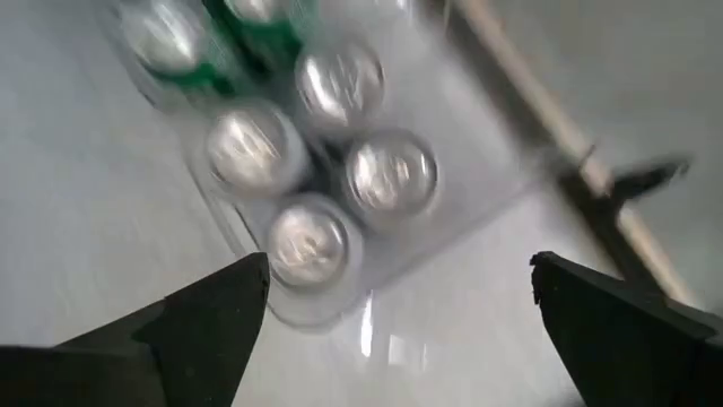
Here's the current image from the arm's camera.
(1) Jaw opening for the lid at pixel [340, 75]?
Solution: 5 cm.
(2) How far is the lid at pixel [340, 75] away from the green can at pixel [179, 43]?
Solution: 11 cm.
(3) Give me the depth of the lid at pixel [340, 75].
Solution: 22 cm.
